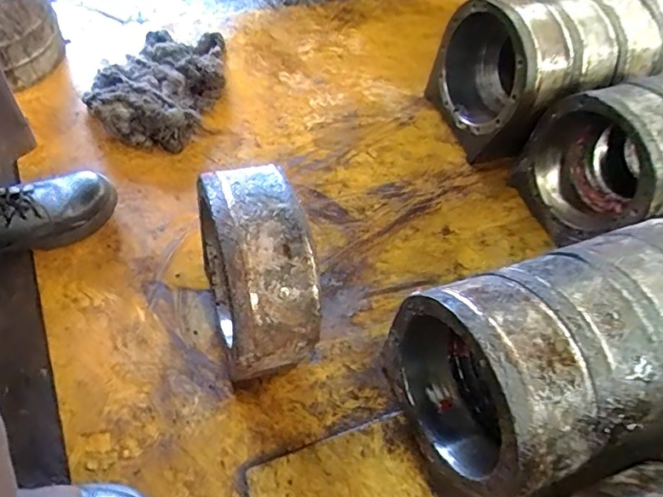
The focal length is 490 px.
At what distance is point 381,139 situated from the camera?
0.87 meters

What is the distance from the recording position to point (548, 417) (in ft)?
1.48

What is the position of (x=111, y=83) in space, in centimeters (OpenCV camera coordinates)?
(-34.7, -26.0, 75.7)

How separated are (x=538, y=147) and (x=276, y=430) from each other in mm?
604

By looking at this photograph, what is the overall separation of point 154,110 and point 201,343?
1.210 ft

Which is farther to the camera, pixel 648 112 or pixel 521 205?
pixel 521 205

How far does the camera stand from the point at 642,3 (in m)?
0.77

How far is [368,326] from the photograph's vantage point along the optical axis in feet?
2.32

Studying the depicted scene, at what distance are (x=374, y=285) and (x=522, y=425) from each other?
338 millimetres

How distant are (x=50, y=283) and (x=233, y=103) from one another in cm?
41.7

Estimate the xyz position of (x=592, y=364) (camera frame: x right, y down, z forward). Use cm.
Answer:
(24.3, 10.8, 47.3)

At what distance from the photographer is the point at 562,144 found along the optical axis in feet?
2.64

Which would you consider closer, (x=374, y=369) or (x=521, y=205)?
(x=374, y=369)

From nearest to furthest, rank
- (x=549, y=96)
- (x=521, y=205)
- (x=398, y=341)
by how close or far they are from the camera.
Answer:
(x=398, y=341) < (x=549, y=96) < (x=521, y=205)

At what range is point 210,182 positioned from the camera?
1.683 feet

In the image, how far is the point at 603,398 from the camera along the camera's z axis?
0.47 metres

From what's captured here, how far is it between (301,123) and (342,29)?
23.9 cm

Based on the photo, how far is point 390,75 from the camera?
921 mm

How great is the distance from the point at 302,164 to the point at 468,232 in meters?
0.29

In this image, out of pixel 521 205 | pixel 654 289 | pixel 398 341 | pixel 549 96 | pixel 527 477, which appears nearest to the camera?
pixel 527 477

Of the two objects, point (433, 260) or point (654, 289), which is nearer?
point (654, 289)

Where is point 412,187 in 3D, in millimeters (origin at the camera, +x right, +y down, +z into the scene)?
(134, -102, 835)

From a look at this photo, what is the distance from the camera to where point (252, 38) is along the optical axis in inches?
35.52
